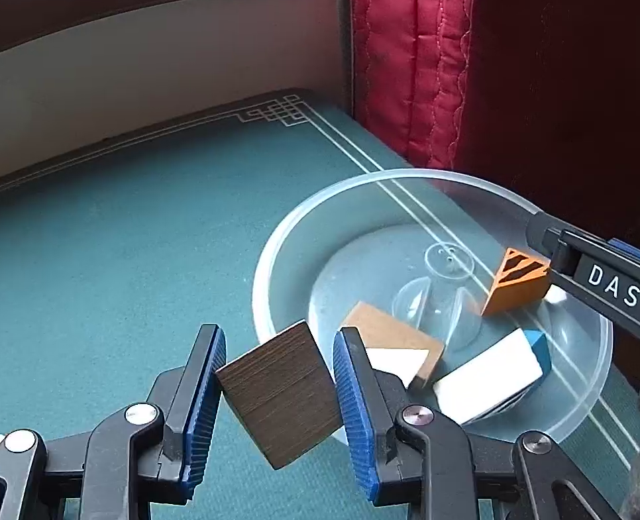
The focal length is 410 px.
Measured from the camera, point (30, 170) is 39 centimeters away.
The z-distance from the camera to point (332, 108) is 47 centimeters.
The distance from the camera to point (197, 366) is 10 centimeters.
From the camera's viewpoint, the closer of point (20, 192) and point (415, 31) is point (415, 31).
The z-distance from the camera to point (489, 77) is 27 centimeters.
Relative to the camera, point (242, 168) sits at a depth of 38 centimeters.
